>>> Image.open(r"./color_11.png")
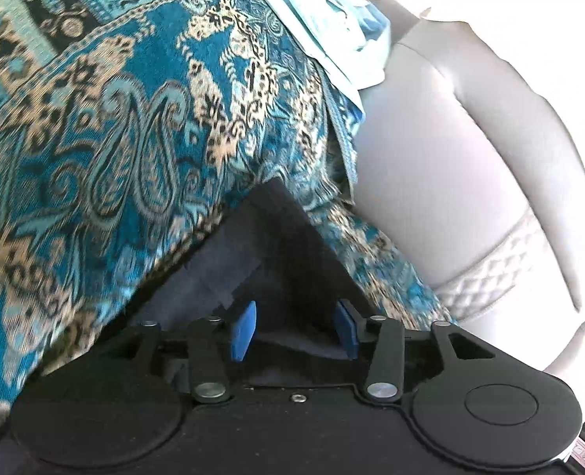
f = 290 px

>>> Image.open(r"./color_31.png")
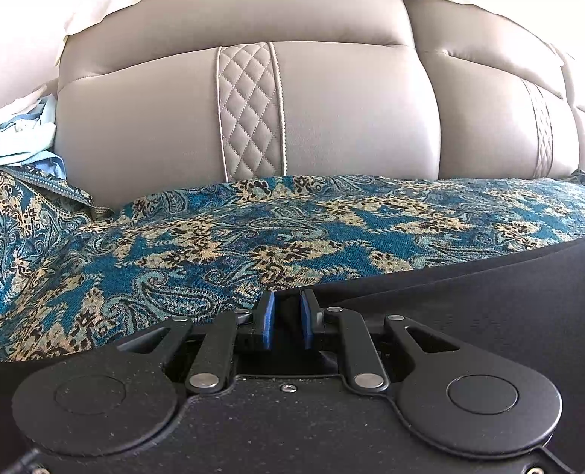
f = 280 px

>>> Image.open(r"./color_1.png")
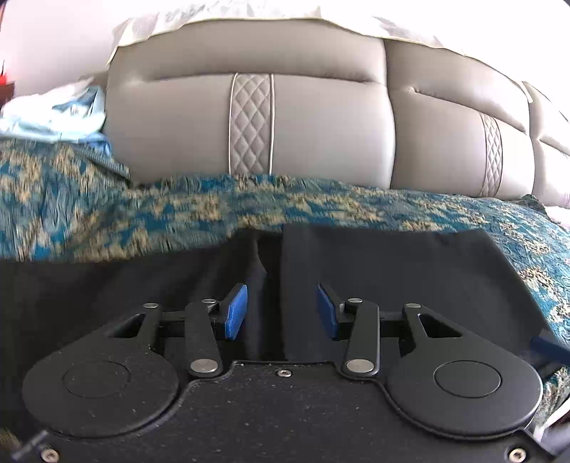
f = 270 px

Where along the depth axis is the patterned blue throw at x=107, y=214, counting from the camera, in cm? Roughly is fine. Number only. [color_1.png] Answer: 38
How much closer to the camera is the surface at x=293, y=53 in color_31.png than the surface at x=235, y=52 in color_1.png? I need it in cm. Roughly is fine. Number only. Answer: 14
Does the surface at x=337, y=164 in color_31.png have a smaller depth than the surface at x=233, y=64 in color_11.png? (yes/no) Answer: No.
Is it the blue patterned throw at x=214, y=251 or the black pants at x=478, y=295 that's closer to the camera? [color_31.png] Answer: black pants
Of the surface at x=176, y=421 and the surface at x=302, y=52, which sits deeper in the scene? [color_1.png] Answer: surface at x=302, y=52
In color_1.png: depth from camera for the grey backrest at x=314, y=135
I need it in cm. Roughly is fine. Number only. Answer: 53
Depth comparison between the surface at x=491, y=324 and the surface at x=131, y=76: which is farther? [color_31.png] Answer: surface at x=131, y=76
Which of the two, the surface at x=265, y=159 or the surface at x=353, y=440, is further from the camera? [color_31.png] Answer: surface at x=265, y=159
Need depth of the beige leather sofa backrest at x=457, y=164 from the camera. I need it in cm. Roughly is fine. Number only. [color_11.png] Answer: 36
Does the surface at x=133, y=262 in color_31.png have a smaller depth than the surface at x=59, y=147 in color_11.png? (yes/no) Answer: No.
